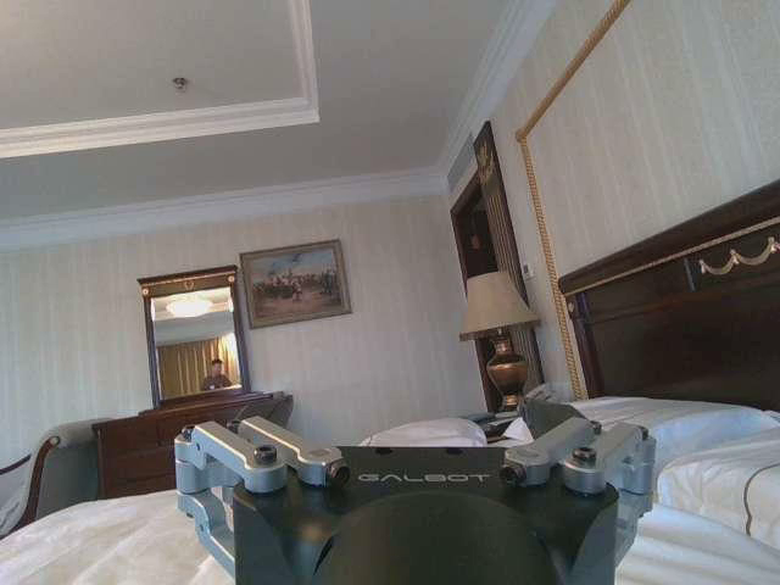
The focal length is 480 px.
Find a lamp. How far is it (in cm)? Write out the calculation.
Position in the image: (496, 307)
Edge pixels: (492, 380), (505, 272)
Size in pixels = sqrt((505 - 492)**2 + (380 - 272)**2) = 109 px
Physical size ~ 55.2 cm
Depth = focal length * physical size / size in pixels = 480 * 55.2 / 109 = 243.1 cm
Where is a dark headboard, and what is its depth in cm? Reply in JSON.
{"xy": [667, 328], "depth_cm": 143.5}
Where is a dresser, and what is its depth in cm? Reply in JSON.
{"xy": [137, 444], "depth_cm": 289.4}
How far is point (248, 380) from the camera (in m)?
3.407
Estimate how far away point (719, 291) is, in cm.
121.8
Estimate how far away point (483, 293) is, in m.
2.381
